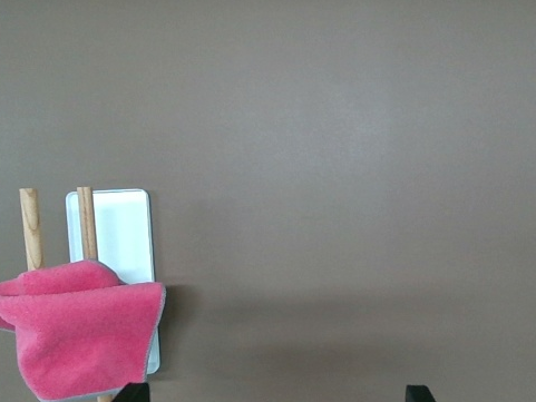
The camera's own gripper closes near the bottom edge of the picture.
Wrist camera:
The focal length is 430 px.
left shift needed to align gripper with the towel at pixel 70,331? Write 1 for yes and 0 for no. 1
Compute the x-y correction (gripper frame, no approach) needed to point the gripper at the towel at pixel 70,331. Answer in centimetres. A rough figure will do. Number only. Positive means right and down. (-23, 6)
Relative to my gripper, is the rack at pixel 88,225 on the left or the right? left
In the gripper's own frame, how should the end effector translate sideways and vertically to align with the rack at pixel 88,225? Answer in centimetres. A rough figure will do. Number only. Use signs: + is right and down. (-22, -4)
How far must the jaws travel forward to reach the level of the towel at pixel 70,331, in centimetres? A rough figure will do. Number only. 26
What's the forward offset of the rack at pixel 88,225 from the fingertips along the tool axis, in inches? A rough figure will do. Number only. 12
